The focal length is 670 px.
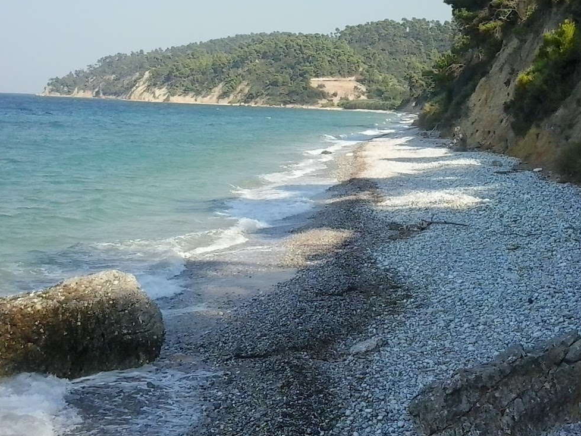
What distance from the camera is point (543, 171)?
23.4m

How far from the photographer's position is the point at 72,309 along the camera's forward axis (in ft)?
33.0

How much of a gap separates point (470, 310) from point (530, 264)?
2.46 m

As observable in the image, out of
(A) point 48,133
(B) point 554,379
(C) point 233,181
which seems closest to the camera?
(B) point 554,379

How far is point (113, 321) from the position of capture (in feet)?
33.2

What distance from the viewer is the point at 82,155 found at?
4143 centimetres

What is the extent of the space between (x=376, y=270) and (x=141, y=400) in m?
6.41

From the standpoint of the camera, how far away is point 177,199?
26.6 m

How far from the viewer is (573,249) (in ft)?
41.5

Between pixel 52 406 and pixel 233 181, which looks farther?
pixel 233 181

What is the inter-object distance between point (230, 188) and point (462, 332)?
21.0m

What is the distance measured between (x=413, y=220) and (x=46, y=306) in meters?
11.1

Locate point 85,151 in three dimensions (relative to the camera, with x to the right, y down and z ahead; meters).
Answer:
(-13.31, -4.40, 44.49)

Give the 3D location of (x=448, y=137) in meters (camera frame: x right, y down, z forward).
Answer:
(11.91, -6.08, 49.13)

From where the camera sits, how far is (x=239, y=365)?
1004cm

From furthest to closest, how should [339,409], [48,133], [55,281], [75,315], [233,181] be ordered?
1. [48,133]
2. [233,181]
3. [55,281]
4. [75,315]
5. [339,409]

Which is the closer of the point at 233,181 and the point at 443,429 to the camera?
the point at 443,429

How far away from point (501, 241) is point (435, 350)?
19.9ft

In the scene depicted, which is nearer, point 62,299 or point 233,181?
point 62,299

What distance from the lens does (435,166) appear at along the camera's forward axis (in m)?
29.9

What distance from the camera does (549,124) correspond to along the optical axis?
83.6 feet

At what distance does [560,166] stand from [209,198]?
1356cm

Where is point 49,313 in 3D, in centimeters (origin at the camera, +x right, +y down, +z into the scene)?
(-344, 135, 996)
